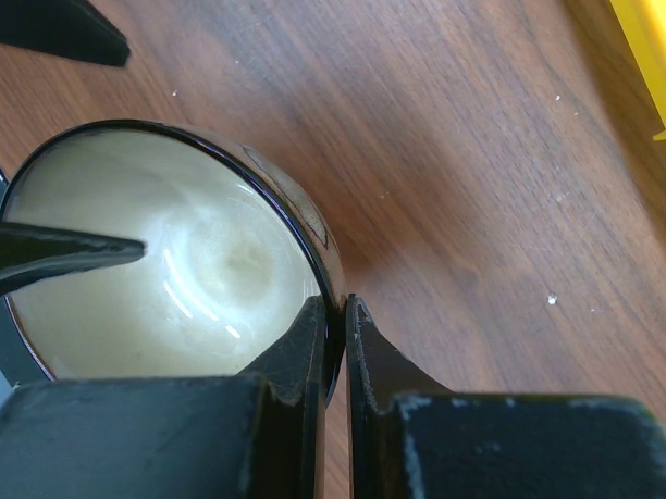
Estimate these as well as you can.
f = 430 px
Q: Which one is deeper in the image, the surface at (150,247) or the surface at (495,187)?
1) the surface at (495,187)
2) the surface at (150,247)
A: 1)
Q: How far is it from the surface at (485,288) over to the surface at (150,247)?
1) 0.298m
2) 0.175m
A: 2)
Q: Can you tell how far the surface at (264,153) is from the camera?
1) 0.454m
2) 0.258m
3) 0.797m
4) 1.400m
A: 2)
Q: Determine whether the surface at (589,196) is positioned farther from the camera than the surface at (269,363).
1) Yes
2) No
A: 1)
